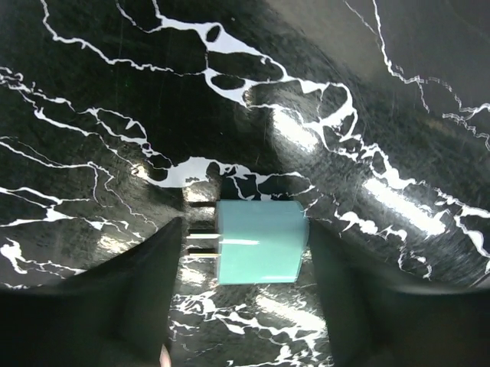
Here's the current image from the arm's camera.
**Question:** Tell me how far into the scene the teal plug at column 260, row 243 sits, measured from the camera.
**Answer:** 5.6 in

